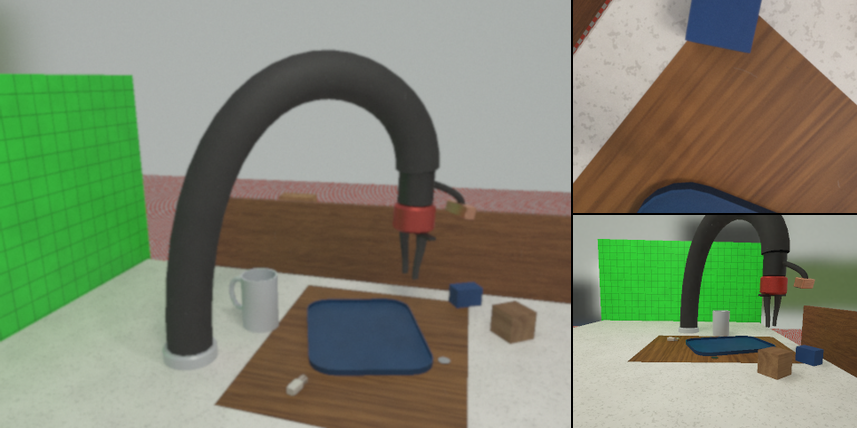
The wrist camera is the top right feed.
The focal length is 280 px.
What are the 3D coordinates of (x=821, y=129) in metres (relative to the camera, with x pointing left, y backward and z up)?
(-0.071, -0.185, -0.015)

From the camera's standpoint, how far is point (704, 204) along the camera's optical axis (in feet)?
0.640

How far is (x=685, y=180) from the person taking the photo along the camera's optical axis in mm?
195

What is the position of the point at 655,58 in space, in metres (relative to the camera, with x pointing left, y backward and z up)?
(0.039, -0.180, 0.031)

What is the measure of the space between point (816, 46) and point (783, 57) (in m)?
0.021

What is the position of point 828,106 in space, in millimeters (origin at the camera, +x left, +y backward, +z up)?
(-74, -182, 0)

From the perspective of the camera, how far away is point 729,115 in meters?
0.185

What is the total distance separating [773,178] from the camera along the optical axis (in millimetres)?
193

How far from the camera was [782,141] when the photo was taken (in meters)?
0.187

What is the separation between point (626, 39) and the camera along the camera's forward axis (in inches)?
7.01

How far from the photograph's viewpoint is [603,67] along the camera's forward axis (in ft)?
0.597

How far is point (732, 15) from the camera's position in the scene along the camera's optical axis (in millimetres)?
137

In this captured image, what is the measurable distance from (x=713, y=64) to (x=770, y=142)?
6.5 centimetres

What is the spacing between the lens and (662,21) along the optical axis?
0.175m
